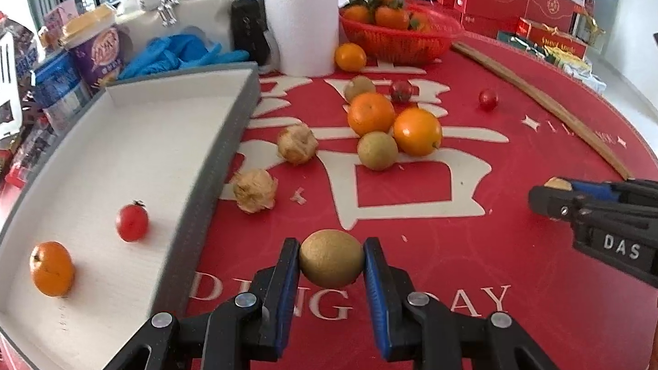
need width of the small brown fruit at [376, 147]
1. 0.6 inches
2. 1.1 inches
2
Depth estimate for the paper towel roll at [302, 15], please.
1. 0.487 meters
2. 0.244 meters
2
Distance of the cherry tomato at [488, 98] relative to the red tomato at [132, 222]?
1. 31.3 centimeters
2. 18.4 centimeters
1
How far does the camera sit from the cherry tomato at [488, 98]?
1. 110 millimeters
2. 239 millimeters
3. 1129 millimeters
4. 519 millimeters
2
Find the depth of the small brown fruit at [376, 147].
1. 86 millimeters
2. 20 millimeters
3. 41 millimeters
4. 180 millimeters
4
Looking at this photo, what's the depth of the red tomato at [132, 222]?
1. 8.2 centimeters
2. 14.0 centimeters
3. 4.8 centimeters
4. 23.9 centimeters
2
